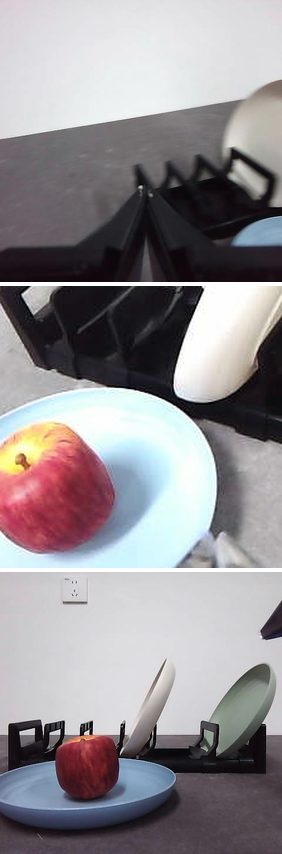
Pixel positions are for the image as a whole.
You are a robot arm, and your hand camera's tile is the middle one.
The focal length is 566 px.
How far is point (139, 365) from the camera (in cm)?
43.3
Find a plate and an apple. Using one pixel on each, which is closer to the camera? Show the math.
Plate: pixel (155, 457), depth ≈ 37.8 cm
Apple: pixel (46, 488), depth ≈ 29.9 cm
Comparison: 29.9 < 37.8
Closer to the camera: apple
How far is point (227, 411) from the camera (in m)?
0.382
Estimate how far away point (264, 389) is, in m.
0.356
